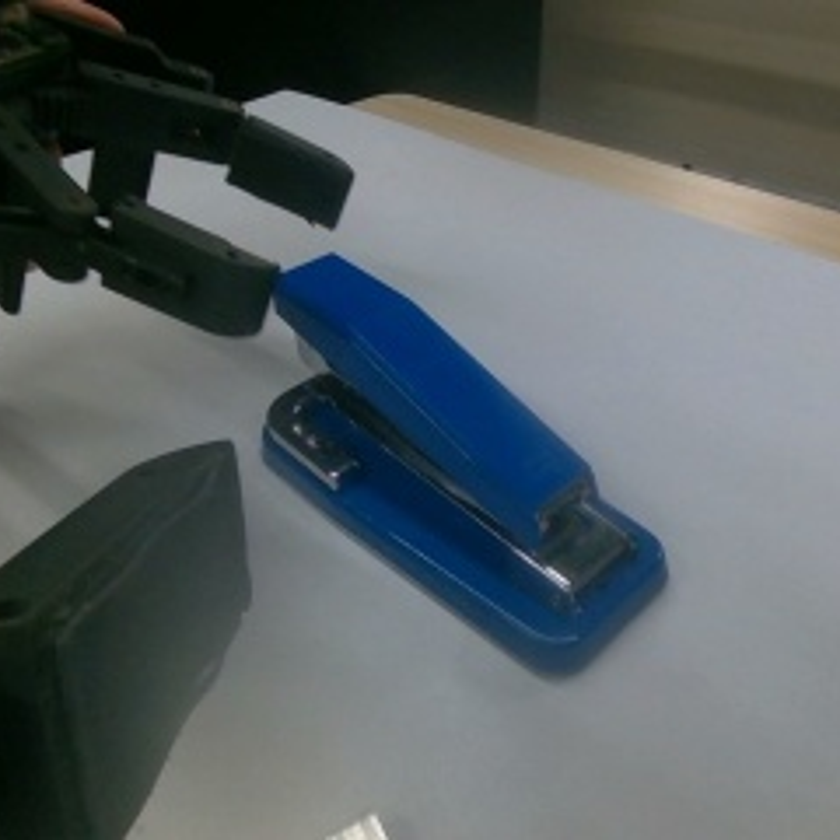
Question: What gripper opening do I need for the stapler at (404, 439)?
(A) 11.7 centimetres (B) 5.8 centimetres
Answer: (B)

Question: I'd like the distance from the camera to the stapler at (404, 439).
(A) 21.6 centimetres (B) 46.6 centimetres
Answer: (A)

